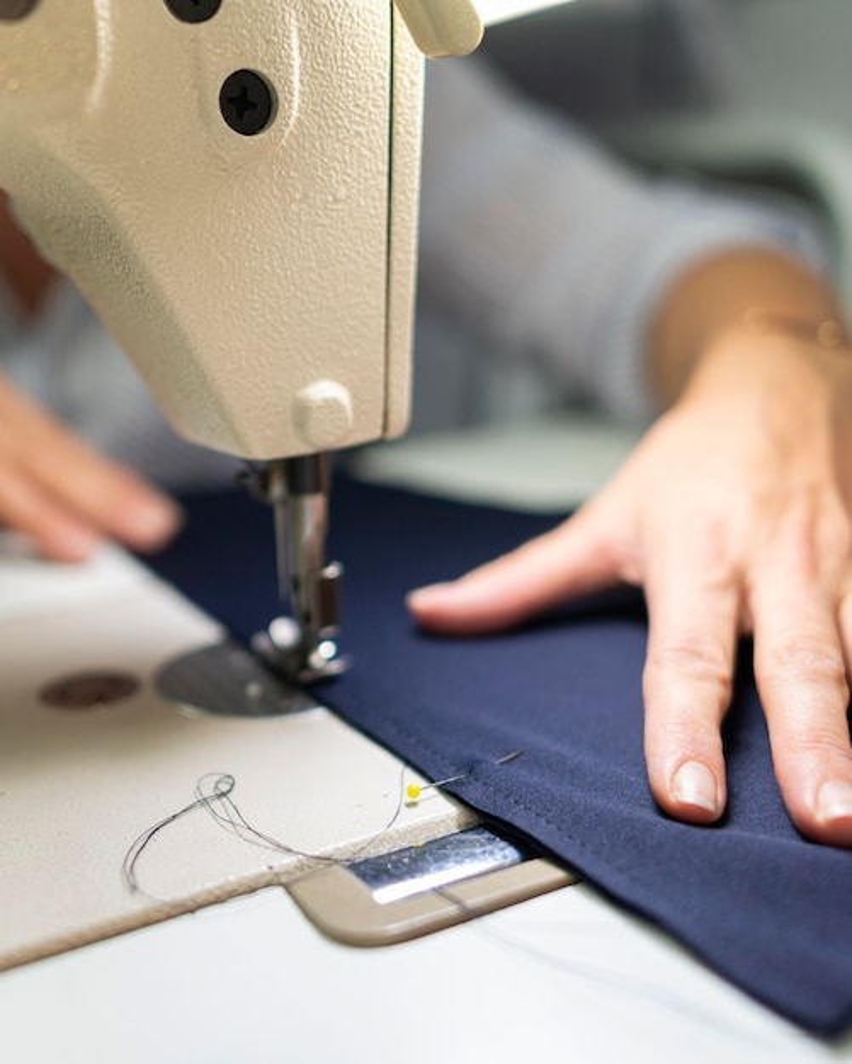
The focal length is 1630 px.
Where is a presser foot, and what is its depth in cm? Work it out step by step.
Position in the image: (298, 653)
Endpoints: (254, 636), (346, 670)
Apparent size = sqrt((346 - 254)**2 + (670 - 636)**2) = 98 px
True size ~ 2.5 cm
Distance from the camera = focal length * true size / apparent size = 1630 * 2.5 / 98 = 41.6 cm
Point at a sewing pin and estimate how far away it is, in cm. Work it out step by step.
Position in the image: (454, 779)
Endpoints: (407, 794), (524, 752)
Apparent size = sqrt((524 - 407)**2 + (794 - 752)**2) = 124 px
True size ~ 2.7 cm
Distance from the camera = focal length * true size / apparent size = 1630 * 2.7 / 124 = 35.5 cm
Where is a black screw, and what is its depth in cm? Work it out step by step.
Position in the image: (247, 102)
Endpoints: (240, 70), (252, 135)
Apparent size = sqrt((252 - 240)**2 + (135 - 70)**2) = 66 px
True size ~ 1.4 cm
Distance from the camera = focal length * true size / apparent size = 1630 * 1.4 / 66 = 34.6 cm
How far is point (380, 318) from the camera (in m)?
0.378
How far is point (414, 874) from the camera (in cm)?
32.7
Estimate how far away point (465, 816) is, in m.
0.346
